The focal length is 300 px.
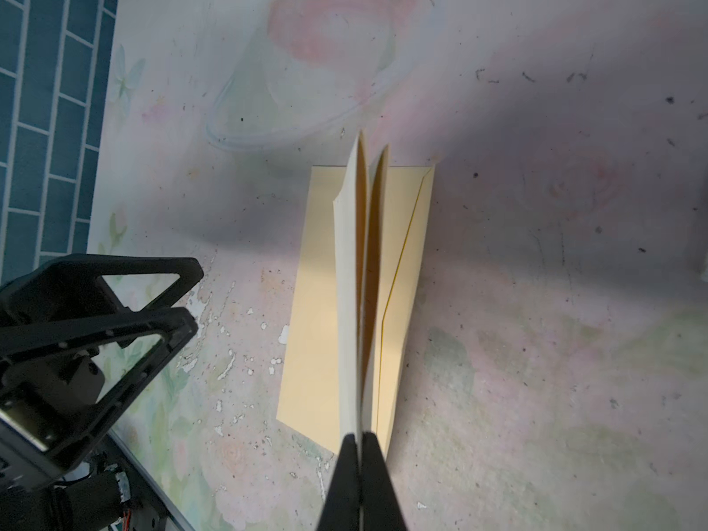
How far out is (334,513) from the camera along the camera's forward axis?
63 mm

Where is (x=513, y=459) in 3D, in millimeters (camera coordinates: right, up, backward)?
(98, -111, -179)

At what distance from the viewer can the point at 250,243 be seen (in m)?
0.311

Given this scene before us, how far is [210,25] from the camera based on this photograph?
0.367 m

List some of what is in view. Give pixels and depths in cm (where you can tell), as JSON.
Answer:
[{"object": "yellow-tan envelope", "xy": [315, 299], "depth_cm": 26.3}, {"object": "cream letter", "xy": [349, 275]}]

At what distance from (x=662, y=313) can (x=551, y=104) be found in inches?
4.85

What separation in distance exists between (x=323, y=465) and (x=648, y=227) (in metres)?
0.270

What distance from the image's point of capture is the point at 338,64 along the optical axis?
0.872ft

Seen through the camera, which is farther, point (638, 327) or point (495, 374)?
point (495, 374)

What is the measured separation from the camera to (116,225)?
0.474 metres

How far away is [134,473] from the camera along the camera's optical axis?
1.307ft

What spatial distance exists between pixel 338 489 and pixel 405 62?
25.7 centimetres

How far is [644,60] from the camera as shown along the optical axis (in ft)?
0.530

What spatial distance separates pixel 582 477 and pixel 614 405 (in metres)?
0.043

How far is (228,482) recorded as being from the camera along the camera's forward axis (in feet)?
1.018

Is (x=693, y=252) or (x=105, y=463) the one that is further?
(x=105, y=463)

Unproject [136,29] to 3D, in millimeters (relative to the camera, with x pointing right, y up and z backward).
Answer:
(-325, 329, -465)

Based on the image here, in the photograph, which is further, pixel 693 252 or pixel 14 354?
pixel 693 252
